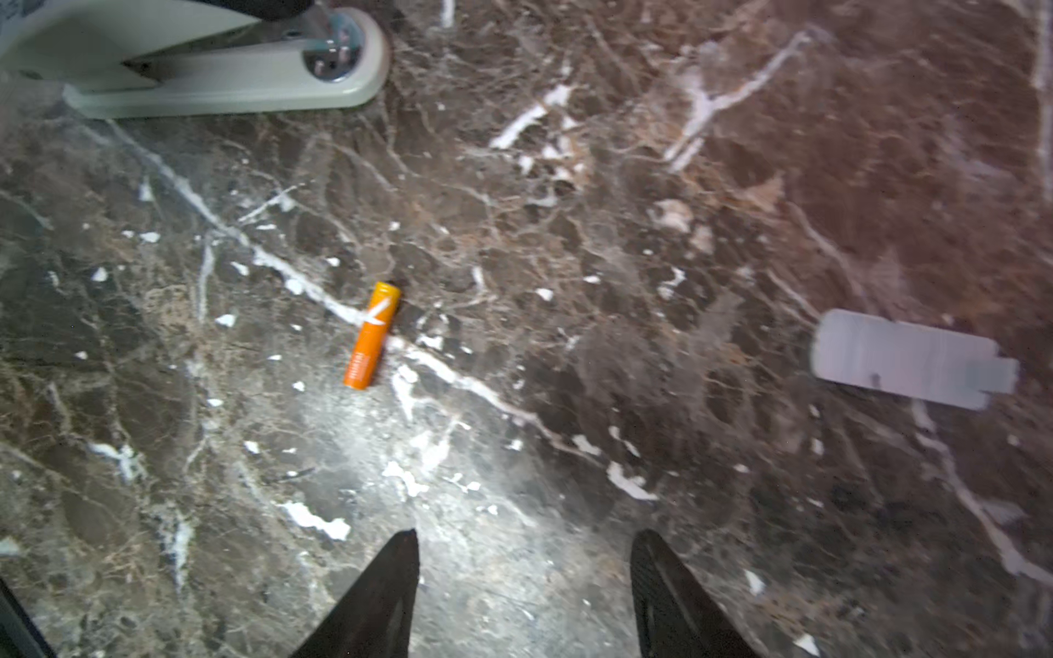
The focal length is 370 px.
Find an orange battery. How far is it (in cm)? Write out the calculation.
Location: (372, 336)
Edges: (354, 388), (390, 284)
Size in the image = sqrt((390 - 354)**2 + (388 - 284)**2) = 110 px
Actual size ~ 4.3 cm
Distance = focal length * actual size / size in the image = 370 * 4.3 / 110 = 14.5 cm
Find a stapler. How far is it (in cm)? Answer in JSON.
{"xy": [228, 74], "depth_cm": 16.0}
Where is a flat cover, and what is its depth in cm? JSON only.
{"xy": [905, 359], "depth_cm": 13.9}
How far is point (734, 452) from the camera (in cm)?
14.4
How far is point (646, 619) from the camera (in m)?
0.083
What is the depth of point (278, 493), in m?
0.163
